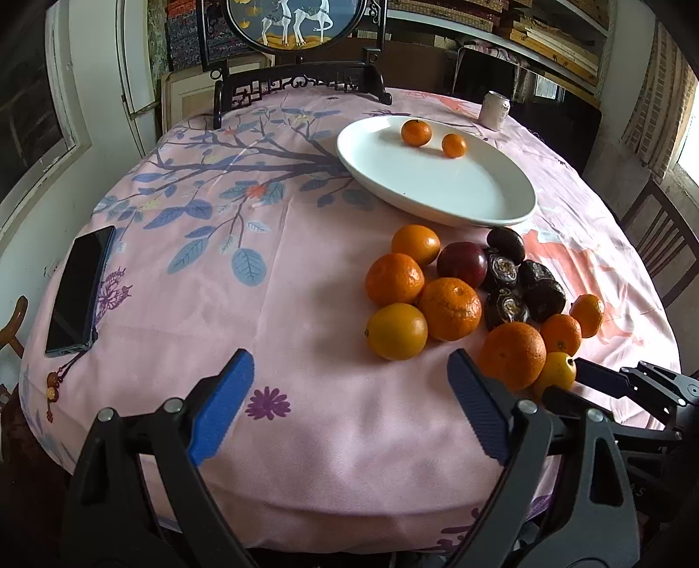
Operator: Is point 413,200 farther from the camera than point 535,157, or is it the other way around?
Robot: Point 535,157.
Operator: Which is the more distant of point 309,108 and point 540,249?
Robot: Point 309,108.
Operator: Where along the depth axis is point 484,71, counting from the camera? Answer in m.
Robot: 1.856m.
Operator: What's the z-distance of point 448,426 from the camera? Answer in m.
Robot: 0.137m.
Operator: I'd like the distance from the camera to point 181,88. Answer in m.
Robot: 0.921m.
Operator: In three-dimensional space, how far apart are point 484,71 and point 535,157? Answer in m.
Robot: 2.532m.
